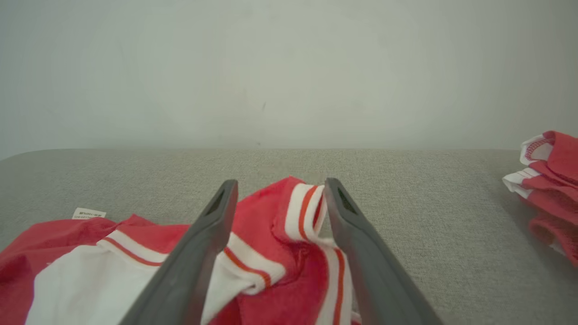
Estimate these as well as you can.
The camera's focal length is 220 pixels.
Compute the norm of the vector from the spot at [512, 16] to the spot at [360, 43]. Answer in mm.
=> Roughly 220 mm.
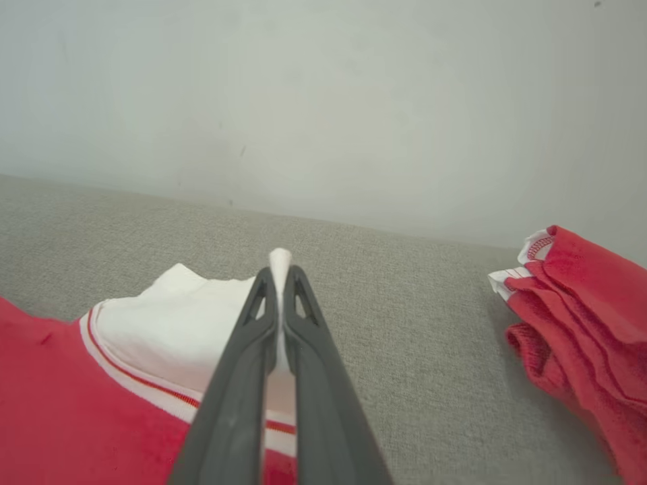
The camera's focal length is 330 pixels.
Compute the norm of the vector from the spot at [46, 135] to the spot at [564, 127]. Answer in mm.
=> Roughly 769 mm.
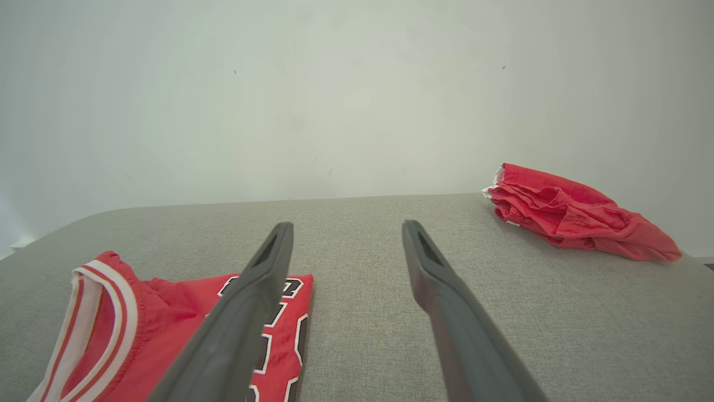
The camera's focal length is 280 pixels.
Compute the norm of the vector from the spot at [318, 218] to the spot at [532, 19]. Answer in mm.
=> Roughly 556 mm.
